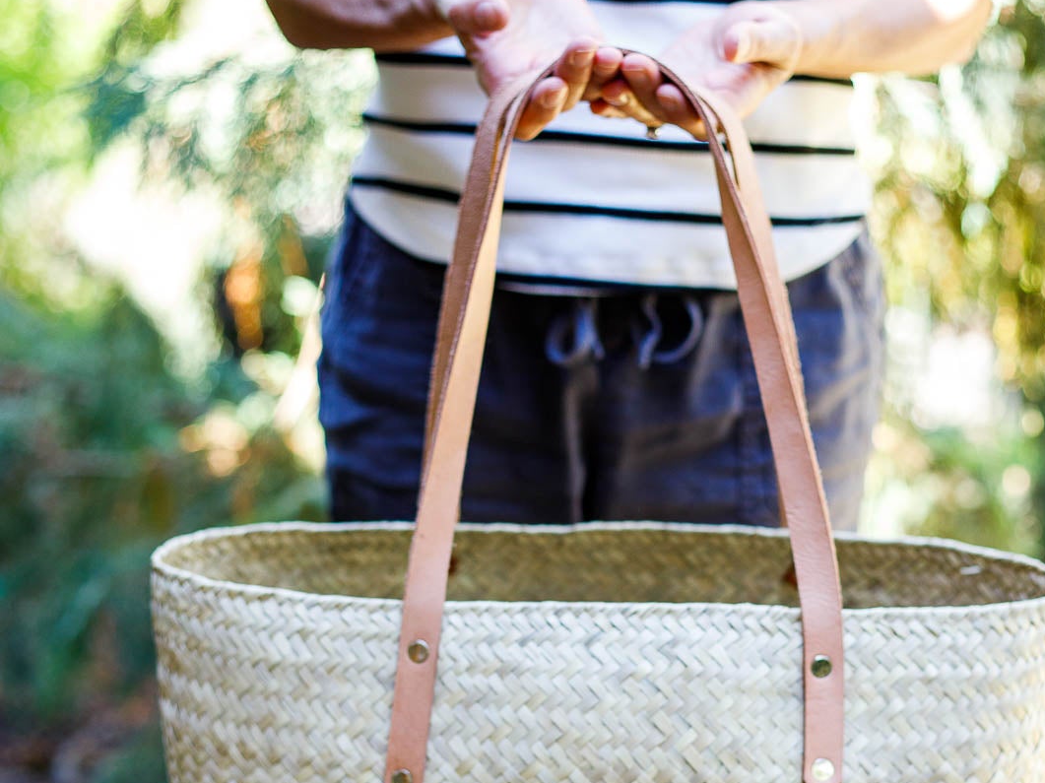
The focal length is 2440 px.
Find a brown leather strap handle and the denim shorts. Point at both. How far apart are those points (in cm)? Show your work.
Brown leather strap handle: at (465, 398), depth ≈ 126.9 cm
Denim shorts: at (591, 396), depth ≈ 143.5 cm
Offset in the image plane ≈ 6.7 cm
Depth offset = 143.5 − 126.9 = 16.6 cm
Straight-line distance = √(offset in the image plane² + depth offset²) = √(6.7² + 16.6²) = 17.9 cm
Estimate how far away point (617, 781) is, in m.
1.230
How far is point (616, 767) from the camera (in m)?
1.229
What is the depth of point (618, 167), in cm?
138.3
